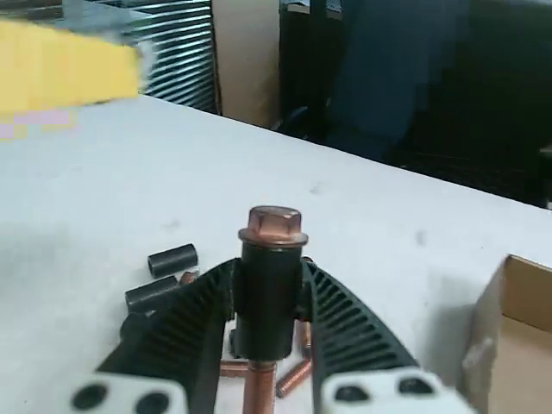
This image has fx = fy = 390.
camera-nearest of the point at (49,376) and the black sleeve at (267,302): black sleeve at (267,302)
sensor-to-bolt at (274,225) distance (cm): 12.0
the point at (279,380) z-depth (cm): 23.0
